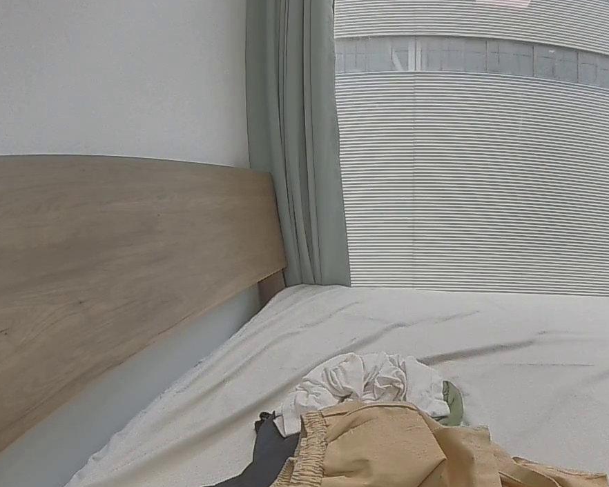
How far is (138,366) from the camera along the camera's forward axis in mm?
722

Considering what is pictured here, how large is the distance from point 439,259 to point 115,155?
47.71 inches

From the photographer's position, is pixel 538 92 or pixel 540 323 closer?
pixel 540 323

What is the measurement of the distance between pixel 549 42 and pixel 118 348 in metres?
1.818

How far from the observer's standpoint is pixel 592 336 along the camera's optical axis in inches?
30.13

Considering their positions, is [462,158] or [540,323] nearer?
[540,323]

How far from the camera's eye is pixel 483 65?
1.345m

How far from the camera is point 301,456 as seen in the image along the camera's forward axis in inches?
12.97

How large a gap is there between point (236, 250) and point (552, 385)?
0.975m

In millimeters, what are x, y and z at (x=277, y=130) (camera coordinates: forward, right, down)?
(1459, -112, -442)

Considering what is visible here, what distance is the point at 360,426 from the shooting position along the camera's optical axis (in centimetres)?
33.8

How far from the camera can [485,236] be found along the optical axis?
140.0 centimetres

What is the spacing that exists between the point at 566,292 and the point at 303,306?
3.802 feet

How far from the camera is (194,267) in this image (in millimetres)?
956

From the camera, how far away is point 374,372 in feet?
1.961

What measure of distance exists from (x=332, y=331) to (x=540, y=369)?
1.829 ft

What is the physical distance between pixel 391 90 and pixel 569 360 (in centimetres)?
124.9

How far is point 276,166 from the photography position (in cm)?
148.2

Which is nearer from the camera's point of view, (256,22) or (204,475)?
(204,475)

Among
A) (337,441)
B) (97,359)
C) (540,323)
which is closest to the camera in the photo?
(337,441)

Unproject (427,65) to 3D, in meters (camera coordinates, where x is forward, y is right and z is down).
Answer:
(1.413, 0.463, -0.763)

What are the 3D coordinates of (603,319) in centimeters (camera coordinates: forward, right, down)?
(87.4, 95.1, 20.0)

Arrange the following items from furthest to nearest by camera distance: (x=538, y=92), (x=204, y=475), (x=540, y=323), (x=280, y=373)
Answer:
(x=538, y=92), (x=540, y=323), (x=280, y=373), (x=204, y=475)
